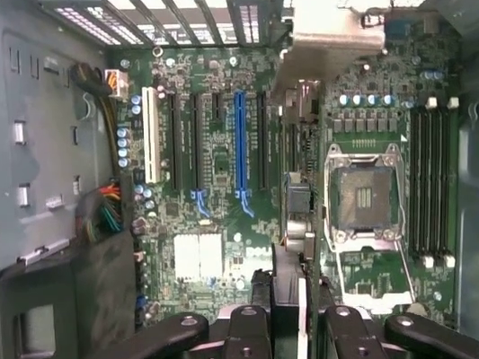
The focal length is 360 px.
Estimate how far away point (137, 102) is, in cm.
32.3
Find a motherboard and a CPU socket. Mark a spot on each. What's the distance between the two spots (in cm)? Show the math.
Motherboard: at (217, 161), depth ≈ 33.3 cm
CPU socket: at (364, 182), depth ≈ 33.5 cm
Gap in the image plane ≈ 13.9 cm
Depth gap = 33.5 - 33.3 = 0.2 cm
Distance = √(gap in the image plane² + depth gap²) = √(13.9² + 0.2²) = 13.9 cm
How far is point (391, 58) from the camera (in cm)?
32.9
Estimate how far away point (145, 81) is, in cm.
32.7
